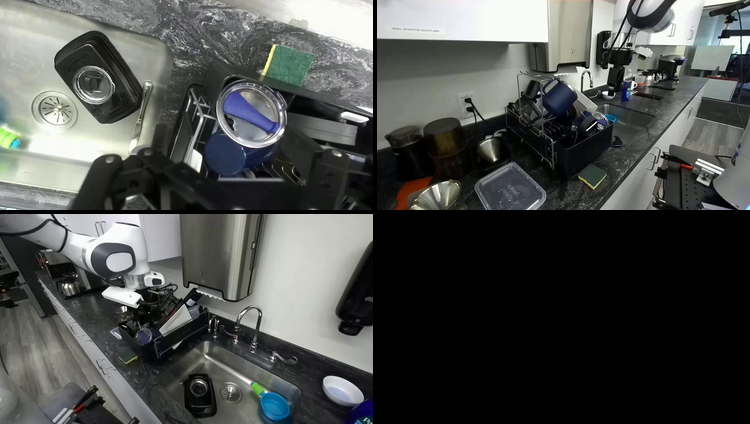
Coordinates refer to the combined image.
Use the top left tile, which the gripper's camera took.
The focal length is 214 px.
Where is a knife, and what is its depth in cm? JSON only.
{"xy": [143, 106], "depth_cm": 56.6}
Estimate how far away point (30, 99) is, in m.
0.548
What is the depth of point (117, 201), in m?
0.108
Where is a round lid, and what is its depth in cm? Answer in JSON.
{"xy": [93, 85], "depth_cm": 48.2}
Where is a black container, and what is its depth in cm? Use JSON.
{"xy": [122, 84], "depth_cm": 49.2}
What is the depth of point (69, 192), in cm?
52.2
